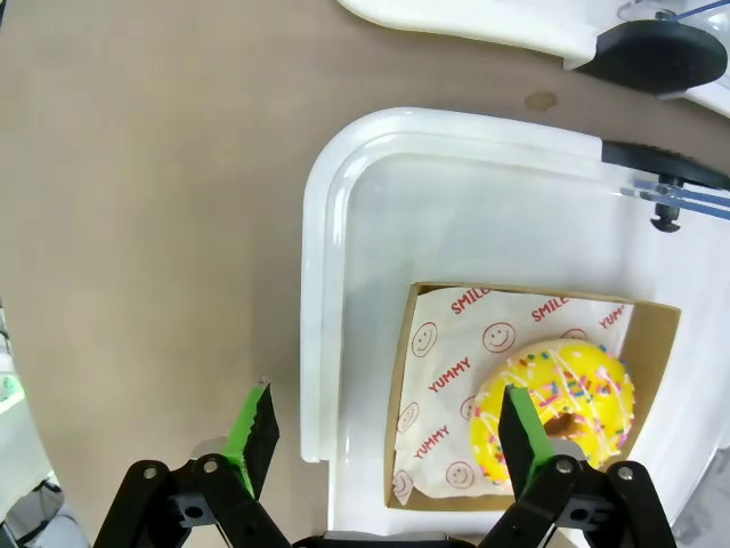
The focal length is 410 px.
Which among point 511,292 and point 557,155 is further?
point 511,292

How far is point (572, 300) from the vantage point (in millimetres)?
199

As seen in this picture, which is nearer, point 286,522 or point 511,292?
point 511,292

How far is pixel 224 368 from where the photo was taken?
226 millimetres

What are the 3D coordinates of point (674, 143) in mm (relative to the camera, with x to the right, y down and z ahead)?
(169, -78, 177)

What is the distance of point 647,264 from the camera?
7.54 inches

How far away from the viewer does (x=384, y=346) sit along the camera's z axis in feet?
0.689

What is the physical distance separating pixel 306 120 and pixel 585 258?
15.5 cm

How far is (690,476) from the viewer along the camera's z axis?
231mm

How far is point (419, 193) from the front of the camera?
18.6 centimetres

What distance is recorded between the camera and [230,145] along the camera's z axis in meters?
0.189

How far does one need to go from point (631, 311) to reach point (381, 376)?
0.145 m

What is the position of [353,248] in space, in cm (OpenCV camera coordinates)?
(-0.8, -1.6, 19.4)

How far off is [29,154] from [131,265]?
11.0cm

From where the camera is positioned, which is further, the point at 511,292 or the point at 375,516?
the point at 375,516

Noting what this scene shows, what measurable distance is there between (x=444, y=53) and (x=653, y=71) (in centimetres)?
9.9

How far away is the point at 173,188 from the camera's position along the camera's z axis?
0.196m

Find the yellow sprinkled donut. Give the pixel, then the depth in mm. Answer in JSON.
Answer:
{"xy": [560, 401], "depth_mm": 179}
